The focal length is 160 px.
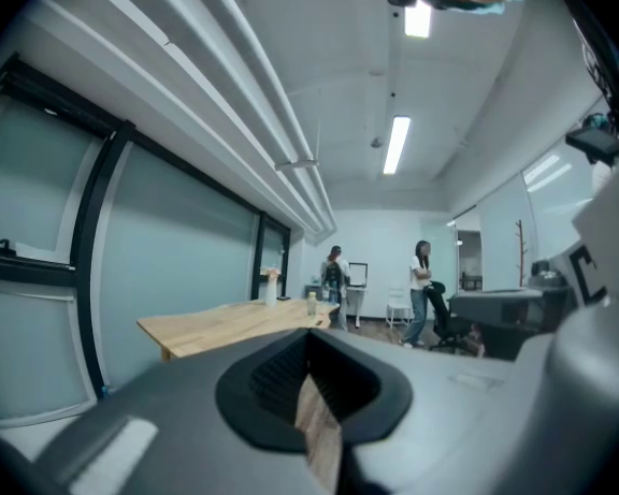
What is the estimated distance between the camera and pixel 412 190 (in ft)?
11.70

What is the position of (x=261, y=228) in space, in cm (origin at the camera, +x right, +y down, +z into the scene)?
(-62.4, -25.5, 206.3)

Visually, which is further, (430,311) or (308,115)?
(430,311)

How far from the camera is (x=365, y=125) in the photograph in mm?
2236

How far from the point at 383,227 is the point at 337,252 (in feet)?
5.05

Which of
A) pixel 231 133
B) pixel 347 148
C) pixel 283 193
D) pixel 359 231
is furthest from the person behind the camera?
pixel 359 231

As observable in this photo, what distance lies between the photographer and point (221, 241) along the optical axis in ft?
5.02

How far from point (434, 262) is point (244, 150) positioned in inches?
159.85

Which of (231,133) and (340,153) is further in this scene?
(340,153)

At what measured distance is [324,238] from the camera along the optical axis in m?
3.93

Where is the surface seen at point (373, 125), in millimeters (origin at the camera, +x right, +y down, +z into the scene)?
(1037, -1988, 2181)

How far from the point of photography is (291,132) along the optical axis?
1037mm

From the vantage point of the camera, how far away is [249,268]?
198.5 cm

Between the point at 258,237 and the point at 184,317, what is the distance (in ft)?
4.63

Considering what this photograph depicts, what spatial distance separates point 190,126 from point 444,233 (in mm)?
4624

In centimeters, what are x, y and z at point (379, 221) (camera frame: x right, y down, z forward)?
(166.2, -61.4, 365.1)

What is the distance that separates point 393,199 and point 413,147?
1.31 meters

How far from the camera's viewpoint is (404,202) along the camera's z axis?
357.4 cm

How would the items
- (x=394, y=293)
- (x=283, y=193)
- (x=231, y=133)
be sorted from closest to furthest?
(x=231, y=133)
(x=283, y=193)
(x=394, y=293)

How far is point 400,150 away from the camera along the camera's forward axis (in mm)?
2105

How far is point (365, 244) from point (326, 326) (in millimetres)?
3047

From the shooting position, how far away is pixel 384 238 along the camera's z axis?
355.7 centimetres
